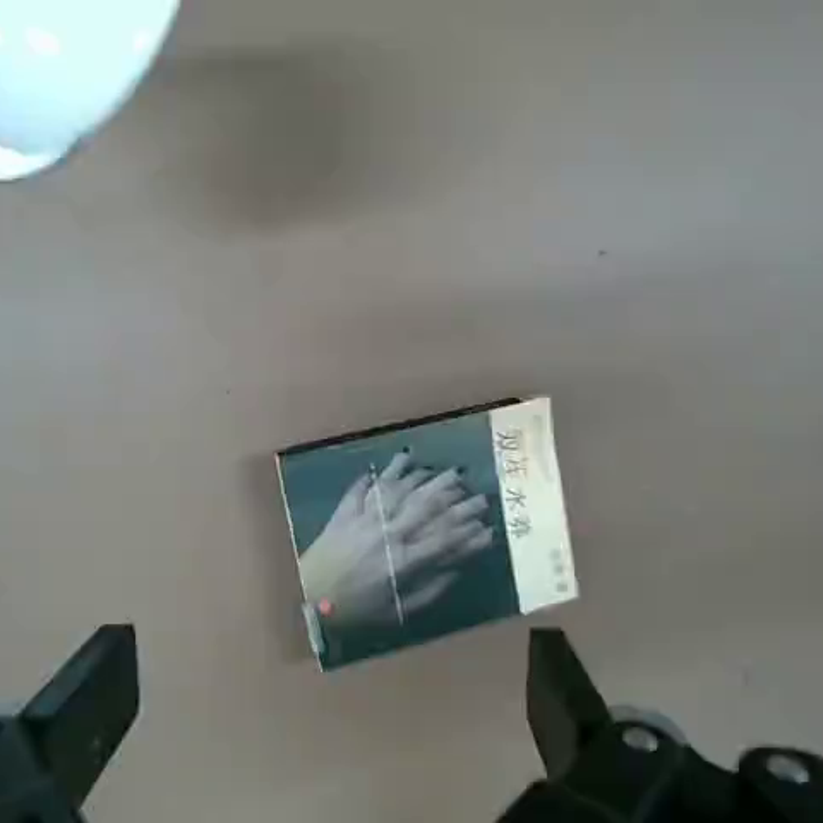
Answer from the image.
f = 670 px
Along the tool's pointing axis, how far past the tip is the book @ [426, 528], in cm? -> 32.7 centimetres.
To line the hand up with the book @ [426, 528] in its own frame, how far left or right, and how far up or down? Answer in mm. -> Right 42 millimetres, then down 70 millimetres.
